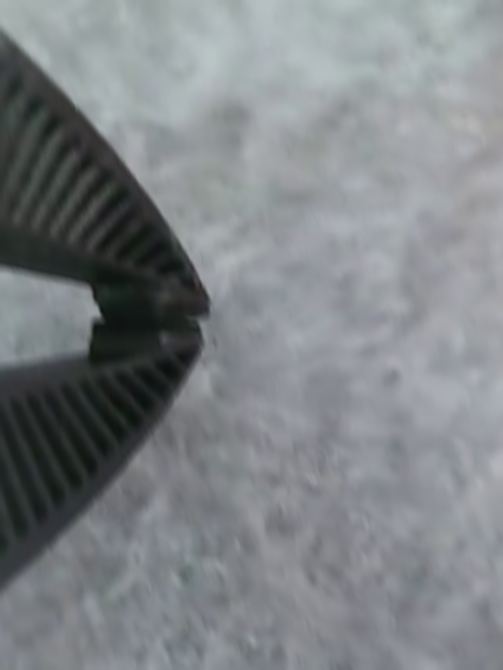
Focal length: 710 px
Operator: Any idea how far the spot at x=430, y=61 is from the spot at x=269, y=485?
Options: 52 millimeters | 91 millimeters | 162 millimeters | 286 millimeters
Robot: 91 millimeters
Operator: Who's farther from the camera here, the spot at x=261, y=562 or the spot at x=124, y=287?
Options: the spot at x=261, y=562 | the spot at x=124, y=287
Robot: the spot at x=261, y=562
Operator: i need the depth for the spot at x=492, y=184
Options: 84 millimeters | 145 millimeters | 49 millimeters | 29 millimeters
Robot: 145 millimeters
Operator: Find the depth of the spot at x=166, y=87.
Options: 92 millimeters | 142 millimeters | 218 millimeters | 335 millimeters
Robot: 142 millimeters
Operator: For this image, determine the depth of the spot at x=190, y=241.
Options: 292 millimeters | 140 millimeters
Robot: 140 millimeters
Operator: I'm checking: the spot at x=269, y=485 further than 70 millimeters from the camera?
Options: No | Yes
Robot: Yes
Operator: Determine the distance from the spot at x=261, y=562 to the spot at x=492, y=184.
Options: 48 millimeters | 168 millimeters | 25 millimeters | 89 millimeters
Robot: 89 millimeters
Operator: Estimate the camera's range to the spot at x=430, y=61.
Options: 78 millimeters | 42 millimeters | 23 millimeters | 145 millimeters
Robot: 145 millimeters
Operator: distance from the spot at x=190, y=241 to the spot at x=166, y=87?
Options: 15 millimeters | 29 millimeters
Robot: 29 millimeters
